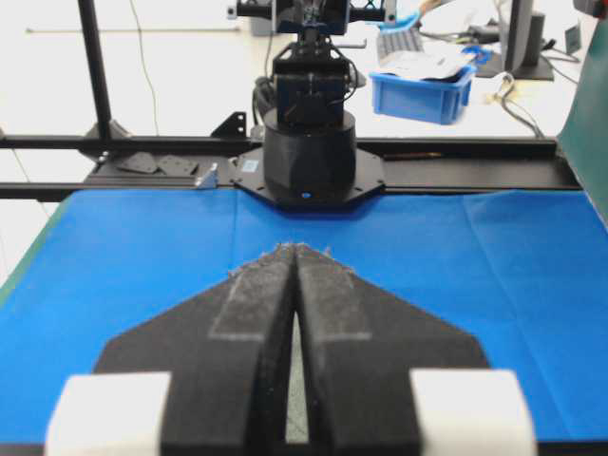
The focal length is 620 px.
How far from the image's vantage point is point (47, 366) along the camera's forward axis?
0.081 meters

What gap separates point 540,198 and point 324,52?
0.339 m

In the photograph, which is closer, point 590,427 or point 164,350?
point 164,350

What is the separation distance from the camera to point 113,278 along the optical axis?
621 millimetres

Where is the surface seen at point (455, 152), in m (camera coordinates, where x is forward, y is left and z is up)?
(0.899, -0.225, 0.127)

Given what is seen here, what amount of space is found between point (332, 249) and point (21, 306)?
0.317m

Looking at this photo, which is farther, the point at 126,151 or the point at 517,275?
the point at 126,151

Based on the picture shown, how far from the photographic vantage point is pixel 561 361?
1.756ft

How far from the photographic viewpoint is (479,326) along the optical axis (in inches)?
3.69

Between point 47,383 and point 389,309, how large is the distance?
5.3 cm

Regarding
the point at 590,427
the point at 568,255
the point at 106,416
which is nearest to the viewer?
the point at 106,416

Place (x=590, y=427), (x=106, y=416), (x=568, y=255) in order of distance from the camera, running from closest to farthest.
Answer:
(x=106, y=416)
(x=590, y=427)
(x=568, y=255)

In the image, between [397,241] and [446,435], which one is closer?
[446,435]

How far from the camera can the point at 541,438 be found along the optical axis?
78mm

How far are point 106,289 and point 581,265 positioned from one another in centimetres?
49.7

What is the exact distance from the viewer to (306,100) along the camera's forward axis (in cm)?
69.4

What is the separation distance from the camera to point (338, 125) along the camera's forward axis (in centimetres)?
72.2

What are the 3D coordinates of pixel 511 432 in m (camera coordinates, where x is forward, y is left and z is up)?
(0.080, -0.027, -0.025)

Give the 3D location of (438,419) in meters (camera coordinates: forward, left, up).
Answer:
(0.081, -0.018, -0.024)

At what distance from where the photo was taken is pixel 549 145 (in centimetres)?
89.2

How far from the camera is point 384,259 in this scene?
0.664 metres

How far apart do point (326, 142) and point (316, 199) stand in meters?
0.069

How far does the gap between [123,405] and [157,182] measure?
2.496 feet
